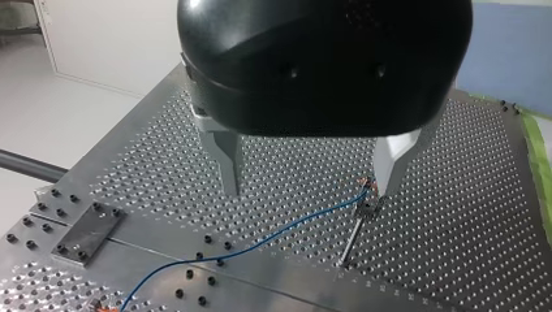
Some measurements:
* **the slim metal post z-depth:** 0.523 m.
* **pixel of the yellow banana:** Yellow banana not visible.
* **d(the perforated metal table seen at x=457, y=215, the surface at x=111, y=154):** 0.604 m.
